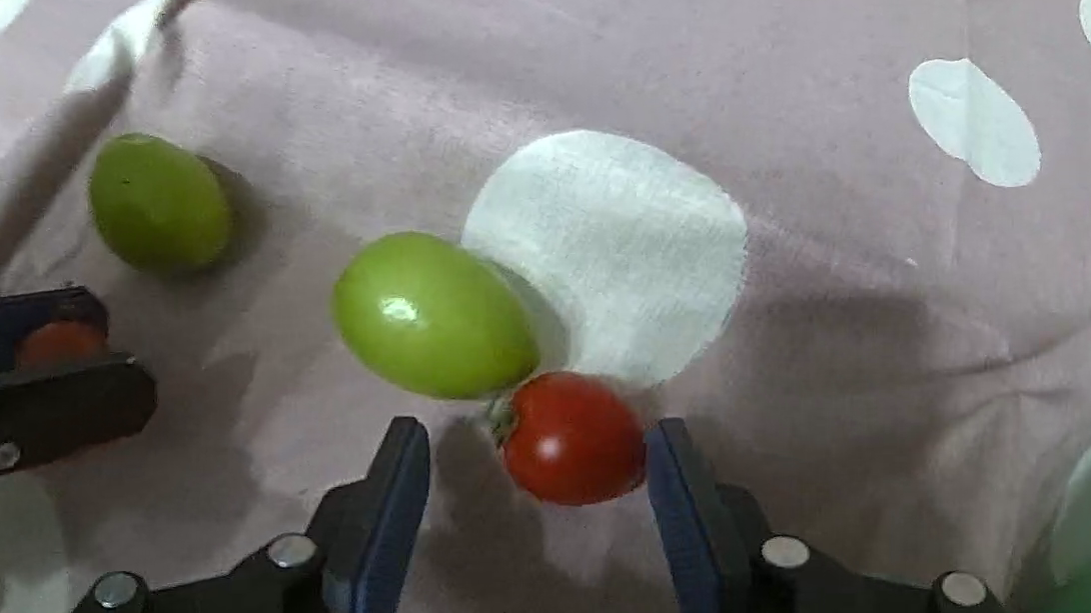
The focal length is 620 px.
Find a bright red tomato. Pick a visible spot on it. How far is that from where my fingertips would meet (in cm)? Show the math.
Where the fingertips would meet: at (551, 450), depth ≈ 12.9 cm
Bright red tomato: at (573, 450), depth ≈ 11.4 cm
Forward = object depth − fingertip depth = 11.4 − 12.9 = -1.5 cm
Right of the fingertips ≈ 0.4 cm
Down from the fingertips ≈ -0.4 cm
Total distance = √(forward² + right² + down²) = √((-1.5)² + 0.4² + (-0.4)²) = 1.6 cm
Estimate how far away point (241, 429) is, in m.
0.133
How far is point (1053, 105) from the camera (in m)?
0.204
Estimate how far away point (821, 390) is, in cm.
12.6
